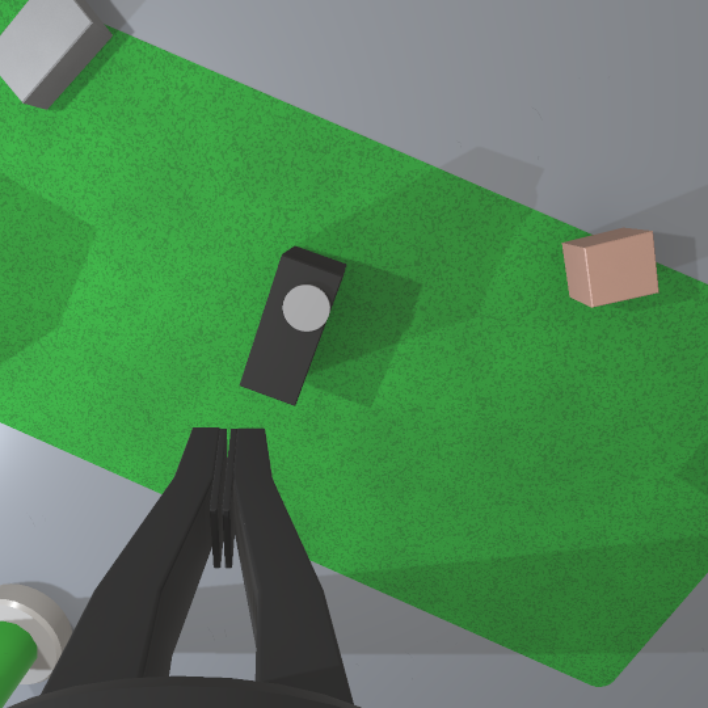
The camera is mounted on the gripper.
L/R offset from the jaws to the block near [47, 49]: left: 4.4 in
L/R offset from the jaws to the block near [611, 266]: right: 7.5 in
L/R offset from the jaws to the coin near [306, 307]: right: 1.1 in
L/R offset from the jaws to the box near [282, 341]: right: 0.6 in
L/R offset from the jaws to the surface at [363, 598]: right: 3.0 in
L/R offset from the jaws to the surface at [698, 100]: right: 9.3 in
